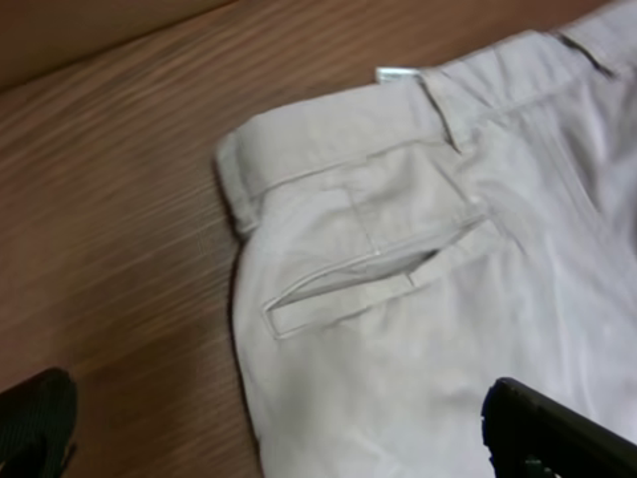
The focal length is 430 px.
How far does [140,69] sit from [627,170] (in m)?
0.315

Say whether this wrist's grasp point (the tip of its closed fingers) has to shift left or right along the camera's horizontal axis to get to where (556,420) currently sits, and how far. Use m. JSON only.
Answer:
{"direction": "right", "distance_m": 0.049}

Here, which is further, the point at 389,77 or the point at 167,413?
the point at 389,77

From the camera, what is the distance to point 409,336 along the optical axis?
25.7 cm

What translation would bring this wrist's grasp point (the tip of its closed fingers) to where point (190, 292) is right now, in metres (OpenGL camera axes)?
(-0.063, 0.004, -0.142)

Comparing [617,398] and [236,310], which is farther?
[617,398]

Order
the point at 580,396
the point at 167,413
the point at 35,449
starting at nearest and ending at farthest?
the point at 35,449
the point at 167,413
the point at 580,396

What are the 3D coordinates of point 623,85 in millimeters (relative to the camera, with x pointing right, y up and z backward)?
(202, 102, -303)

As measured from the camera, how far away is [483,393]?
261 millimetres

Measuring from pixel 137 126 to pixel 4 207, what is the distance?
8.6 cm

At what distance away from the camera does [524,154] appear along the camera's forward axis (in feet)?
0.931

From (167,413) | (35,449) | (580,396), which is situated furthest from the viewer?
(580,396)

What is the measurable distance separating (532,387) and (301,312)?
0.147 m

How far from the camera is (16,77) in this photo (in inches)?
8.75

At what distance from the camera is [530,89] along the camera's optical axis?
289mm

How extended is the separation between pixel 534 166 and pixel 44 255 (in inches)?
11.75

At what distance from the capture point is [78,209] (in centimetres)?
23.1

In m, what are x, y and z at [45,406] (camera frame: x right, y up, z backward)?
(-0.053, -0.033, -0.079)

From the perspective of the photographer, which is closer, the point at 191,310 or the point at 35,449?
the point at 35,449

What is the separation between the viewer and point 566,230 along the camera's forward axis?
0.929ft

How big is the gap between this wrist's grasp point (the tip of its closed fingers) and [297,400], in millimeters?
155

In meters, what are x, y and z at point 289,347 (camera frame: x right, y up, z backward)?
(-0.016, -0.061, -0.242)

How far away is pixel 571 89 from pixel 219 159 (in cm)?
23.4

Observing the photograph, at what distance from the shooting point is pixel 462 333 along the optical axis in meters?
0.263

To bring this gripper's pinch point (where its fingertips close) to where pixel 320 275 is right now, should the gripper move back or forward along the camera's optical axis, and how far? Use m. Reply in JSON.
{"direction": "forward", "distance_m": 0.156}

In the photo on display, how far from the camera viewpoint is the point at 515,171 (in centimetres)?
28.1

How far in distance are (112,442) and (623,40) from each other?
0.407 m
